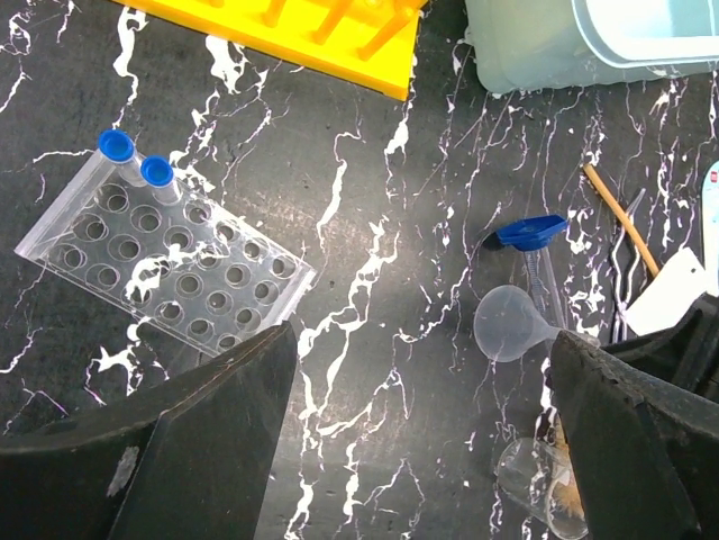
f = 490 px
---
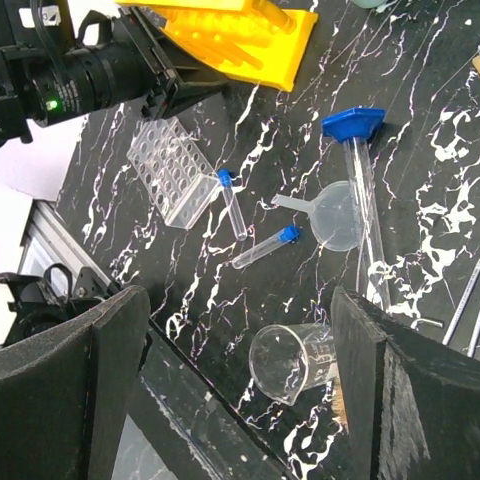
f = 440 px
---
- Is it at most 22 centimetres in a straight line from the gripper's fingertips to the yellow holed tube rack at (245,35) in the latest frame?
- nope
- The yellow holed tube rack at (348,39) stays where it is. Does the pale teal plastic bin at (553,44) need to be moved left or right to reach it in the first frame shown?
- left
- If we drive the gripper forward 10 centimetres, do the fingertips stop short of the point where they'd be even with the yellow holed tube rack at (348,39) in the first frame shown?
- yep
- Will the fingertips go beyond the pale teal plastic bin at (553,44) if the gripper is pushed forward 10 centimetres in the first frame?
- nope
